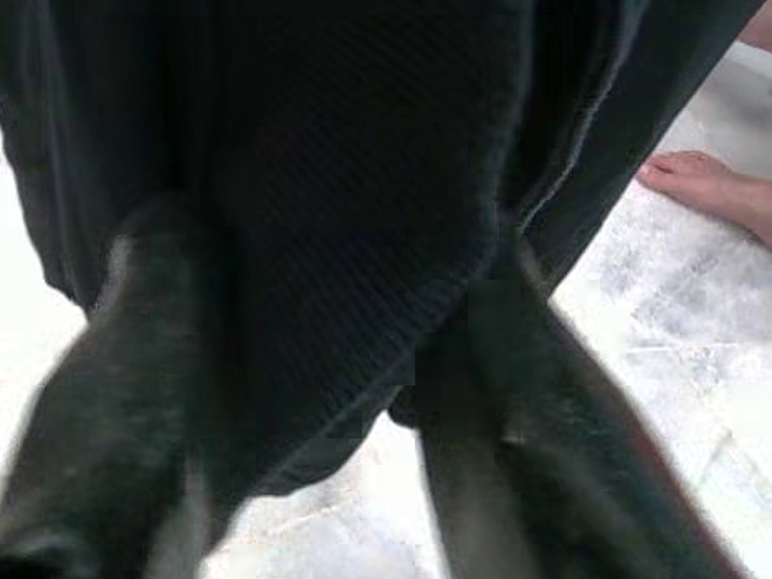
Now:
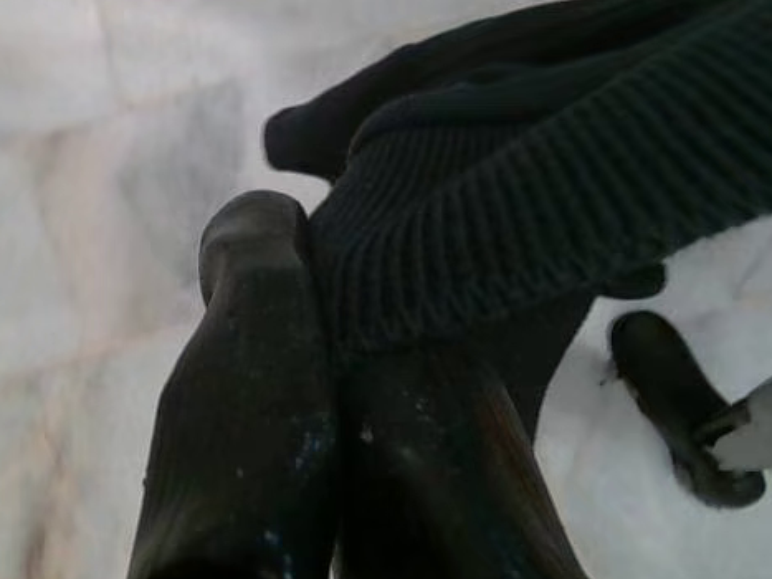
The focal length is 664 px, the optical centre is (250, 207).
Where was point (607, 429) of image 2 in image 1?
out of view
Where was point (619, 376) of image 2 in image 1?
out of view
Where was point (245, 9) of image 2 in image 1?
hidden
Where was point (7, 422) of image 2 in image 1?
out of view
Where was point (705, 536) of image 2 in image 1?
out of view
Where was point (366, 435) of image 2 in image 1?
on the gripper
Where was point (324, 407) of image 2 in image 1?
on the gripper
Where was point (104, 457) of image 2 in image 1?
out of view
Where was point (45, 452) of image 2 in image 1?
out of view
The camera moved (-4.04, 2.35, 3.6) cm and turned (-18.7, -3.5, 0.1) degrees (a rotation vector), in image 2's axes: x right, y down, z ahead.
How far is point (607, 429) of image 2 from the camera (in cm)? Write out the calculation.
In image 1: out of view, so can't triangulate
Depth ≈ 61.8 cm
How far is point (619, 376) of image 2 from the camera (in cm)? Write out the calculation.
In image 1: out of view, so can't triangulate
Depth ≈ 62.5 cm
